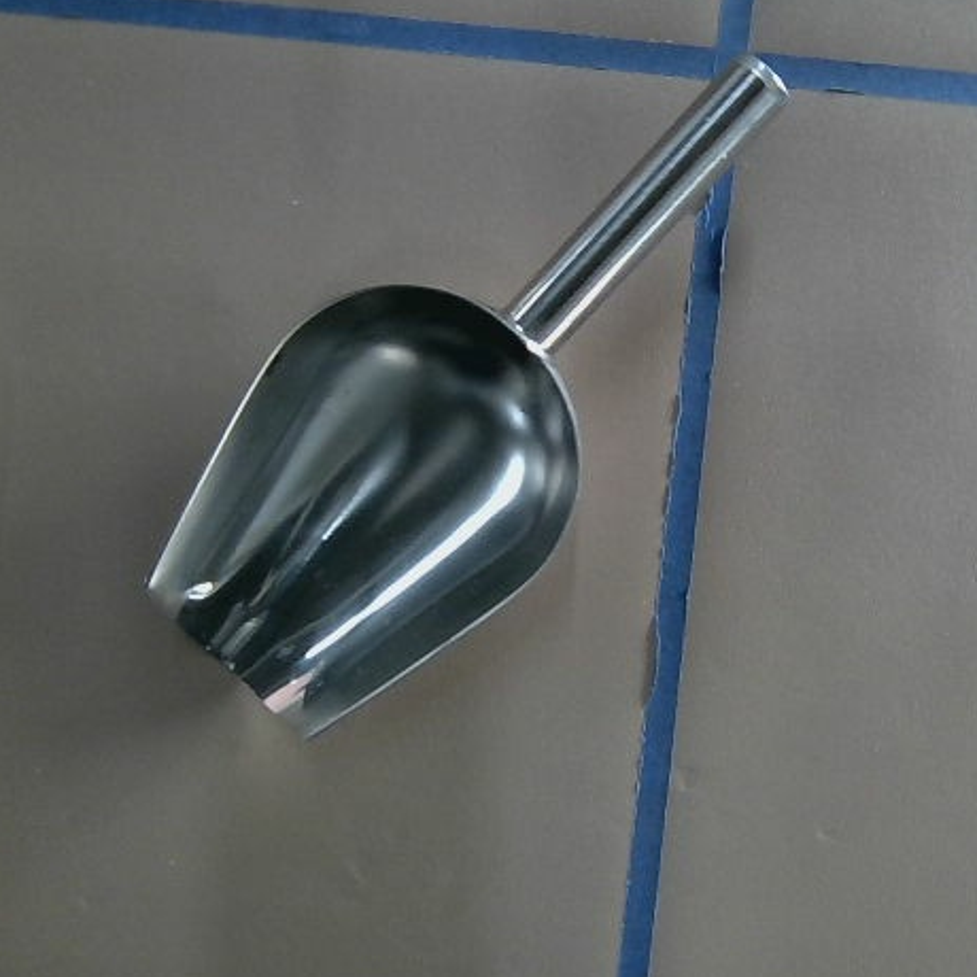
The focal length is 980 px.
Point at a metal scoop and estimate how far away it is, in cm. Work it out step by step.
Pixel: (387, 489)
Opposite edges: (224, 660), (766, 68)
Apparent size = sqrt((766 - 224)^2 + (660 - 68)^2) = 803 px
Physical size ≈ 23.4 cm
Distance from the camera = focal length * physical size / apparent size = 980 * 23.4 / 803 = 28.6 cm
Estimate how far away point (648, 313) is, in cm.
31.3
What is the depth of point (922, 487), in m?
0.314
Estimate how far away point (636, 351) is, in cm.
31.4
